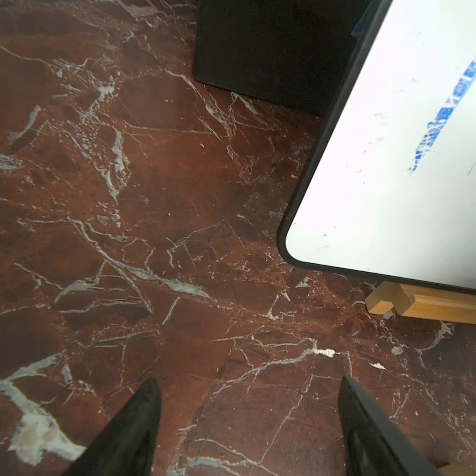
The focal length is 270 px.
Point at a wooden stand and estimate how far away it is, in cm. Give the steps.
Position in the image: (414, 301)
Edge pixels: (467, 323), (470, 294)
Span in pixels = √((470 − 467)² + (323 − 294)²) = 29 px
True span ≈ 2.3 cm
Distance = focal length × true span / span in pixels = 270 × 2.3 / 29 = 21.4 cm
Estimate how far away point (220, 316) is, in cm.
20.8
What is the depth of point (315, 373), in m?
0.215
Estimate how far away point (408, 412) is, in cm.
22.8
